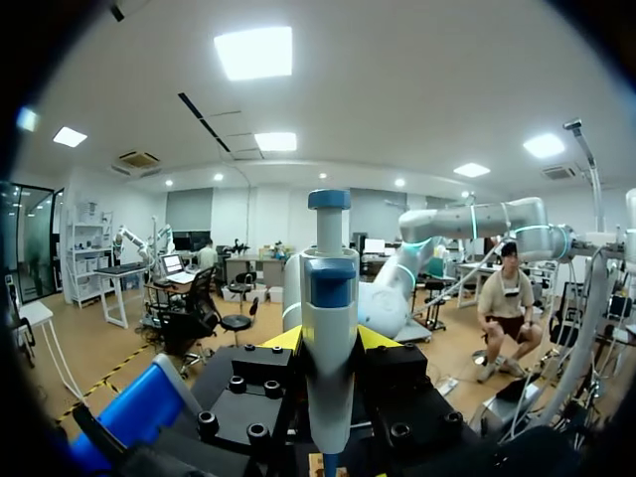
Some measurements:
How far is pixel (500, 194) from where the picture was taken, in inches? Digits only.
179.3
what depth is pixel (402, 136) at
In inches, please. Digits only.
101.7
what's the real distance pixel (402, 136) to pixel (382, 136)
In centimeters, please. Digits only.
30.7
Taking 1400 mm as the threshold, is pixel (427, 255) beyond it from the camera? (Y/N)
N
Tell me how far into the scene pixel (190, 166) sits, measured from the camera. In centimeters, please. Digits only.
323.3
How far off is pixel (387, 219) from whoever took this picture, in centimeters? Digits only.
568.1
